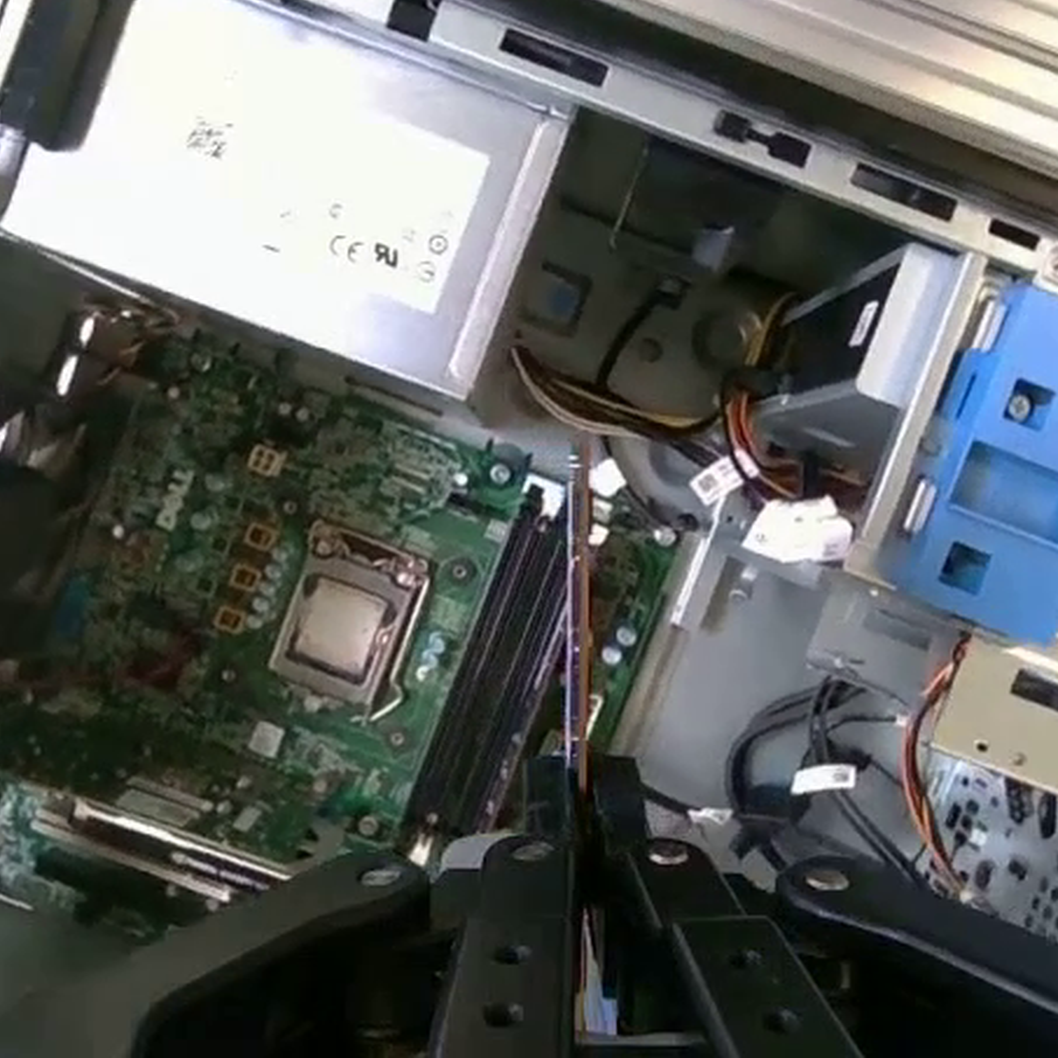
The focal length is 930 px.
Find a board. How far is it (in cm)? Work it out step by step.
Position in the image: (159, 713)
Edge pixels: (138, 814), (296, 384)
Size in the image = sqrt((296 - 138)^2 + (814 - 384)^2) = 458 px
Real size ≈ 17.4 cm
Depth = focal length * real size / size in the image = 930 * 17.4 / 458 = 35.3 cm
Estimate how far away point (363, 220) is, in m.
0.236
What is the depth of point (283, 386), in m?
0.381
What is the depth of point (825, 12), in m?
0.214
